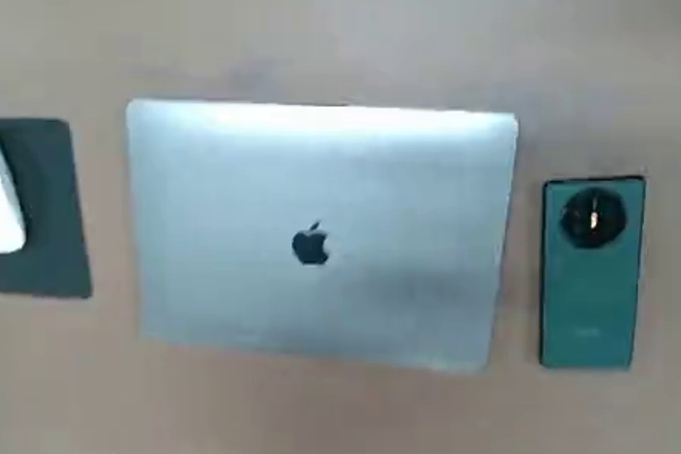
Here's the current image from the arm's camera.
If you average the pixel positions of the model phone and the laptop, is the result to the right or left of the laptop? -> right
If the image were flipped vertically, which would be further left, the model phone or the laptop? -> the laptop
